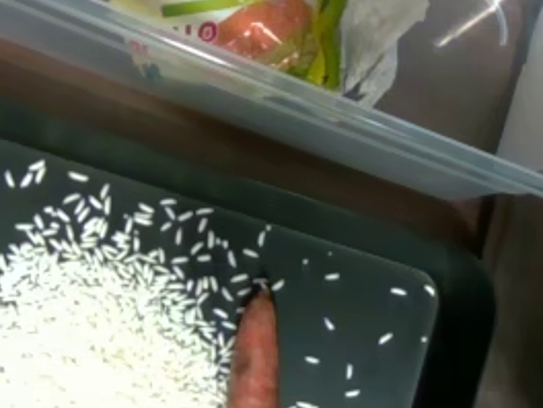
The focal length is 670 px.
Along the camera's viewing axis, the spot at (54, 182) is 28.3 cm out.
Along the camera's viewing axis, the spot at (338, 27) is 25.3 cm out.
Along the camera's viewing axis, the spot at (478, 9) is 31.5 cm out.
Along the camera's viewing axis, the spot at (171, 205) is 28.7 cm out.
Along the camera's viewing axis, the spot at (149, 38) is 20.8 cm out.
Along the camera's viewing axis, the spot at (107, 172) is 28.6 cm out.
